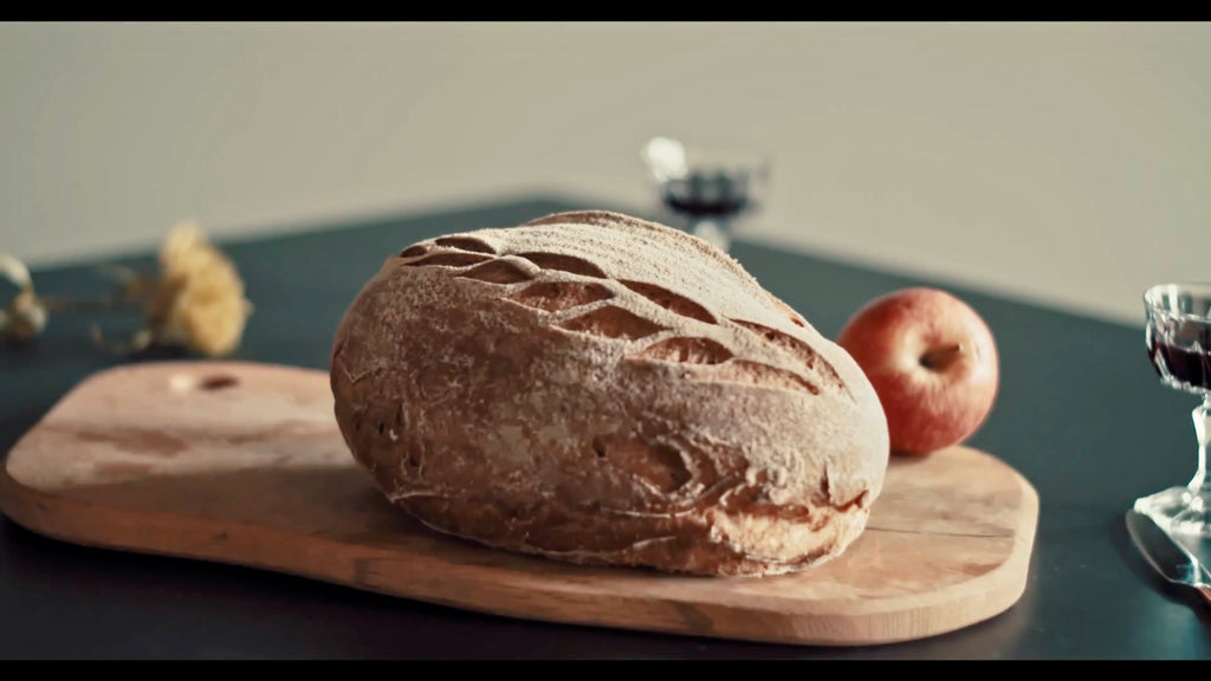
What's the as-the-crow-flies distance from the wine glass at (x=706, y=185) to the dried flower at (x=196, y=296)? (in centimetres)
Approx. 31.5 cm
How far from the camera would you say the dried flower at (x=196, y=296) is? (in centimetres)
Approx. 126.9 cm
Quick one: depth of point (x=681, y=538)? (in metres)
Approx. 0.919 m
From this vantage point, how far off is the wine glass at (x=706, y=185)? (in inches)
Approx. 52.8 in
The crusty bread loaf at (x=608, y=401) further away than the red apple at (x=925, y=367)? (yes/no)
No
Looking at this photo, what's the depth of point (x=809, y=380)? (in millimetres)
Approx. 928 mm
